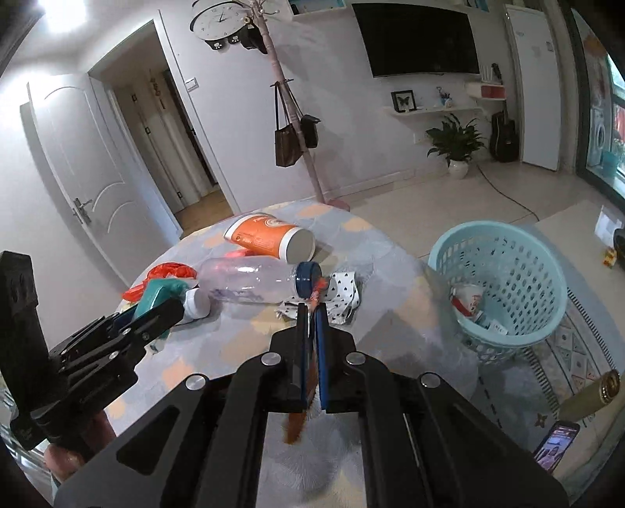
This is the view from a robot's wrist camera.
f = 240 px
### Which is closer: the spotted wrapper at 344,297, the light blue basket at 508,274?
the spotted wrapper

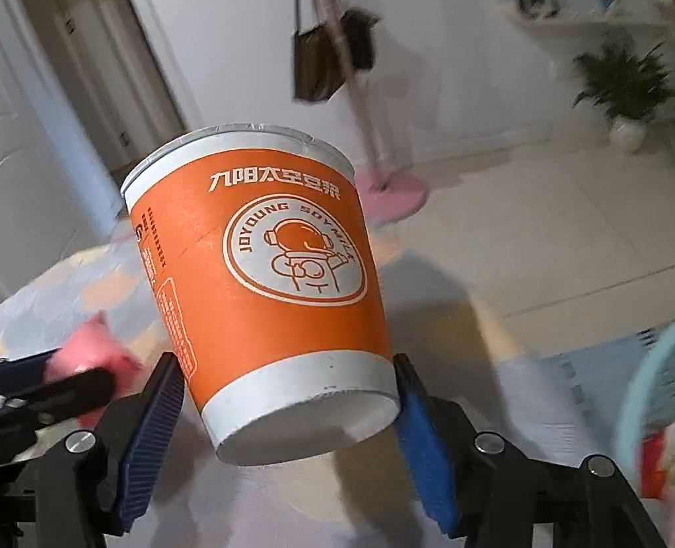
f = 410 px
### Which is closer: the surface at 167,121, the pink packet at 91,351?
the pink packet at 91,351

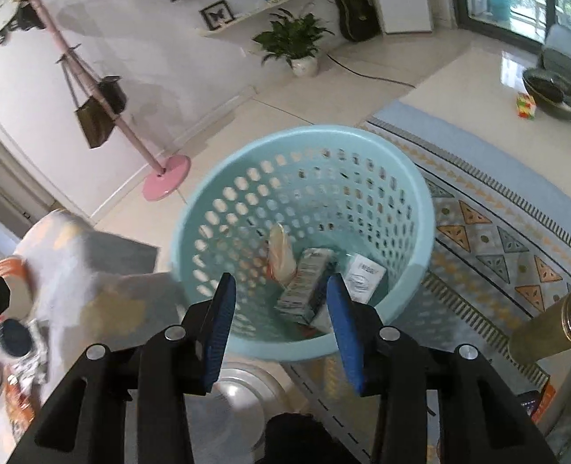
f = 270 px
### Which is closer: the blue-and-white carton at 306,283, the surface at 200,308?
the surface at 200,308

